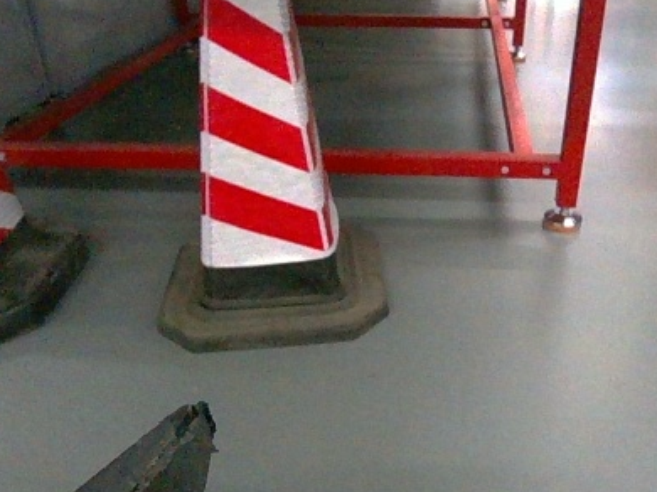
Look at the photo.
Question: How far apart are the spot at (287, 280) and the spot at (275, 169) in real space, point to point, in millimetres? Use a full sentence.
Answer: Between the spot at (287, 280) and the spot at (275, 169), the distance is 184 mm.

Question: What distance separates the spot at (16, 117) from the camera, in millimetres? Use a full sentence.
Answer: The camera depth at the spot at (16, 117) is 1860 mm.

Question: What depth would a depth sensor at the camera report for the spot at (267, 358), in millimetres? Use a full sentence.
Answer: Relative to the camera, the spot at (267, 358) sits at a depth of 1048 mm.

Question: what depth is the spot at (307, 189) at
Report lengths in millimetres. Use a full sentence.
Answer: The spot at (307, 189) is at a depth of 1049 mm.

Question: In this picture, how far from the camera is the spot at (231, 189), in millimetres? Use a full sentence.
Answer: From the viewpoint of this photo, the spot at (231, 189) is 1044 mm away.

